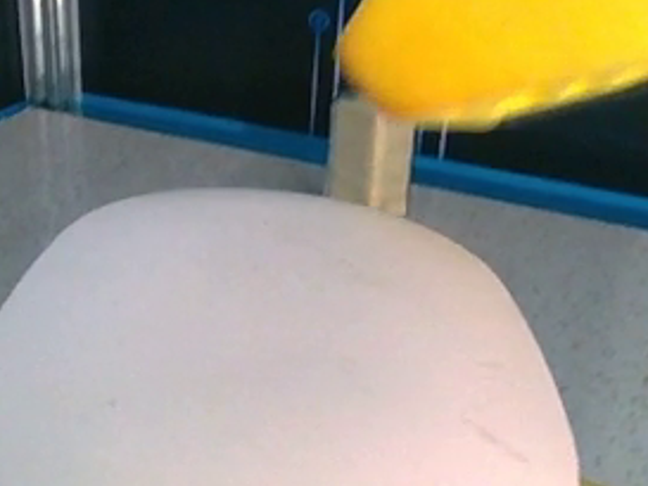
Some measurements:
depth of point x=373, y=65 0.143 meters
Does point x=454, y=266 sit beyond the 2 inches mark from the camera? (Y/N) Y
